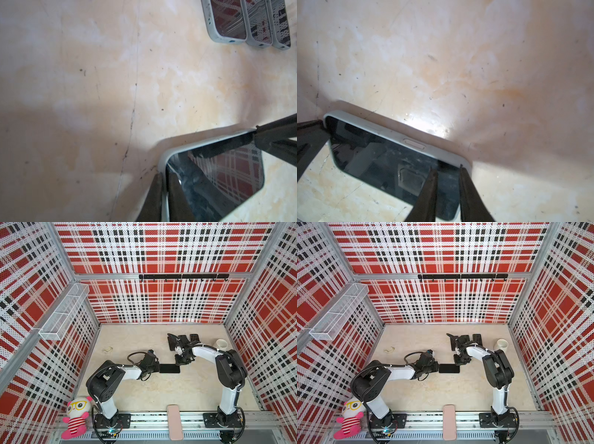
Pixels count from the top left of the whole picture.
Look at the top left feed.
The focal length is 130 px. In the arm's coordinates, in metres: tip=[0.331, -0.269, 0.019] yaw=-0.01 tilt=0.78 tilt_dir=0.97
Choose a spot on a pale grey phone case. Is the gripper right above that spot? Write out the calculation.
Pale grey phone case: pixel (212, 140)
Spot straight below the gripper: (157, 176)
Gap right in the image ≈ 0.054 m
Gap up in the image ≈ 0.026 m
Image right, in the arm's axes = (cos(yaw), sin(yaw)) = (cos(-0.01), sin(-0.01)) = (1.000, -0.010)
Image up, in the arm's axes = (-sin(yaw), cos(yaw)) = (0.010, 1.000)
Move = gap right · image right + gap up · image up = 0.054 · (1.000, -0.010) + 0.026 · (0.010, 1.000) = (0.054, 0.025) m
Goal = tip + move = (0.331, -0.269) + (0.054, 0.025) = (0.385, -0.244) m
Distance to move = √(0.054² + 0.025²) = 0.060 m
Lined up (within 0.02 m)? 0.060 ≥ 0.02, so no
